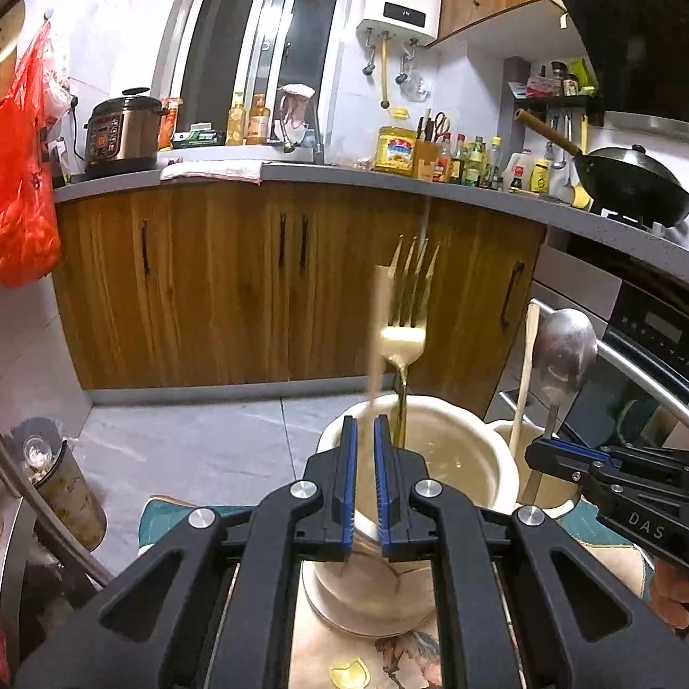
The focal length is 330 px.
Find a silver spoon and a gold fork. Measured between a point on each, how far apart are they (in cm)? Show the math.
Silver spoon: pixel (565, 345), depth ≈ 17.3 cm
Gold fork: pixel (403, 336), depth ≈ 16.1 cm
Difference in the image plane ≈ 10.4 cm
Depth difference = 17.3 - 16.1 = 1.2 cm
Distance = √(difference in the image plane² + depth difference²) = √(10.4² + 1.2²) = 10.5 cm
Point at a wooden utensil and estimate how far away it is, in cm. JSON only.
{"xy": [532, 317], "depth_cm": 20.2}
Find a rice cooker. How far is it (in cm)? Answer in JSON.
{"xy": [132, 127], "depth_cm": 62.7}
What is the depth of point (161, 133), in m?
0.991
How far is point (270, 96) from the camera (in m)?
1.125
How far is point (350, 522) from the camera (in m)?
0.072
